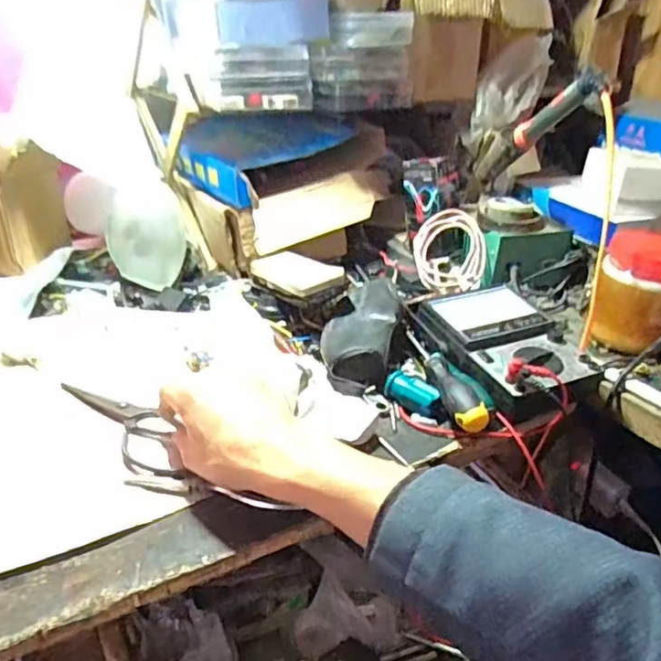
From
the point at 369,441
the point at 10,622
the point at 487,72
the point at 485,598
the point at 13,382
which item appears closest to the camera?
the point at 485,598

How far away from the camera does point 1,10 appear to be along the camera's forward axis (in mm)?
805

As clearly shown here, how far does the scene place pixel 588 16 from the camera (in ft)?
3.127

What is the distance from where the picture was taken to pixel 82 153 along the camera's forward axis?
0.722 meters

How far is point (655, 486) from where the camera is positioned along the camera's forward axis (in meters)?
0.820

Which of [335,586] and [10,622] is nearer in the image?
[10,622]

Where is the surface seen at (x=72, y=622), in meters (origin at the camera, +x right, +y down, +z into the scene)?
(-0.162, 0.184, 0.373)

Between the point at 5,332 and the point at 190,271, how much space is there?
0.213 m

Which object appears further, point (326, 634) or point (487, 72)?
point (487, 72)

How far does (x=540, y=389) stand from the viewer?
1.660 feet

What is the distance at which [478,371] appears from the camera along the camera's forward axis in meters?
0.560

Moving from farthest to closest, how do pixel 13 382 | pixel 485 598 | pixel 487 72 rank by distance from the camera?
pixel 487 72
pixel 13 382
pixel 485 598

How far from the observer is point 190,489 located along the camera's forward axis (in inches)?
18.29

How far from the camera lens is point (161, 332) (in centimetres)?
65.1

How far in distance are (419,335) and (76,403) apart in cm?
33.8

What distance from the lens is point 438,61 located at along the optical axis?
2.608ft

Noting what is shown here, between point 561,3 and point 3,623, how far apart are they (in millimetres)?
1030

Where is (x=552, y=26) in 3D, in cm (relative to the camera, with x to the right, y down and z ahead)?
(32.2, -43.5, 92.2)

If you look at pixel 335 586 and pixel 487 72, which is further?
pixel 487 72

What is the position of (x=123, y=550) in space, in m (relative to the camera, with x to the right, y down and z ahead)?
(-0.144, 0.155, 0.419)

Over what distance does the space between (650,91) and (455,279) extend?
0.601m

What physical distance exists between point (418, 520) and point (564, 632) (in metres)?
0.094

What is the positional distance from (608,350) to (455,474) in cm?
34.4
